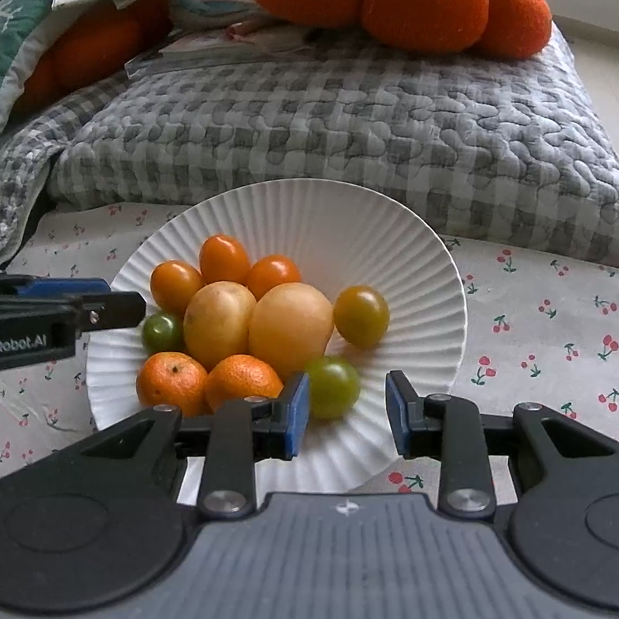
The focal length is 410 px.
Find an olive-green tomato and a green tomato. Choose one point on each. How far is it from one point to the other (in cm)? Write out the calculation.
Olive-green tomato: at (361, 315), depth ≈ 20.2 cm
Green tomato: at (333, 387), depth ≈ 17.9 cm
Offset in the image plane ≈ 3.3 cm
Depth offset = 20.2 − 17.9 = 2.3 cm
Distance = √(offset in the image plane² + depth offset²) = √(3.3² + 2.3²) = 4.0 cm
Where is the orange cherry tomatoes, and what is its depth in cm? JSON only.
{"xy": [224, 257], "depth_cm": 23.0}
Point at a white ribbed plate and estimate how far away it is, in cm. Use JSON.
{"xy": [294, 196], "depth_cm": 27.3}
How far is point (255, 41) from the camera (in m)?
0.397
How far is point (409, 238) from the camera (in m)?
0.237
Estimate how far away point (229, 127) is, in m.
0.308
